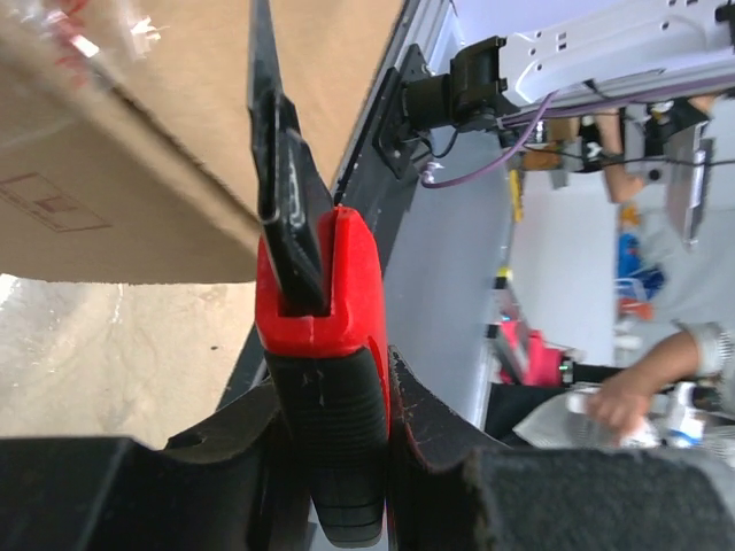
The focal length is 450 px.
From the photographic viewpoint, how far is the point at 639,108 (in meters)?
0.81

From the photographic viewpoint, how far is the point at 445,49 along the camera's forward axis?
72.2 centimetres

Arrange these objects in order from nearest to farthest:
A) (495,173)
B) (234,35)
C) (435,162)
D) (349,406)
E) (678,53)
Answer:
(349,406) → (234,35) → (678,53) → (435,162) → (495,173)

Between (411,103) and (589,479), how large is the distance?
1.919ft

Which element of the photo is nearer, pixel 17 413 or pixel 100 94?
pixel 100 94

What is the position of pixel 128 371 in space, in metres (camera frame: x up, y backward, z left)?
(-0.057, -0.277, 0.154)

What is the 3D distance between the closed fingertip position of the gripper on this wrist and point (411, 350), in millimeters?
466

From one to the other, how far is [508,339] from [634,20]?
0.65 meters

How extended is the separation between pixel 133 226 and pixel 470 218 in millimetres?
742

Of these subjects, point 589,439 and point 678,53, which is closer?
point 678,53

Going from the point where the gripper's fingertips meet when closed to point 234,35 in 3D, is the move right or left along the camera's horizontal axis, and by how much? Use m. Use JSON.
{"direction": "left", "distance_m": 0.026}

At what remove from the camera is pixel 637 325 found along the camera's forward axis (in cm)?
262.5

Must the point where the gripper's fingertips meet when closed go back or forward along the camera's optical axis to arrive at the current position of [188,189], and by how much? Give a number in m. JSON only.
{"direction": "back", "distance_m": 0.045}

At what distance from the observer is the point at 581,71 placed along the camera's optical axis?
446mm

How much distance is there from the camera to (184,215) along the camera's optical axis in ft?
0.36

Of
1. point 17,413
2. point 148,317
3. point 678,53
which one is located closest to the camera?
point 17,413

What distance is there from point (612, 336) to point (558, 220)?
2.637 feet

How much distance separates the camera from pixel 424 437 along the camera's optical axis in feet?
0.24

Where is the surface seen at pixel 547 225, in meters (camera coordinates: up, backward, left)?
(0.335, -2.783, -1.074)

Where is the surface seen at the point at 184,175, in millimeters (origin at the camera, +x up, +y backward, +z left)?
(24, -101, 43)

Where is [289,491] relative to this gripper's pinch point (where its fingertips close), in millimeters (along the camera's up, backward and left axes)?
(-18, 59, 9)

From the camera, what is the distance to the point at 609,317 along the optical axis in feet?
7.87

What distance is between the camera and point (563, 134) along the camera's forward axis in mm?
1093

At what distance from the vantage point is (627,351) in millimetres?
2550

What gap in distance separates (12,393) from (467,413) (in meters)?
0.69

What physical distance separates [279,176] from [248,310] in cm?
32.1

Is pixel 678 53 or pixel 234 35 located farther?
pixel 678 53
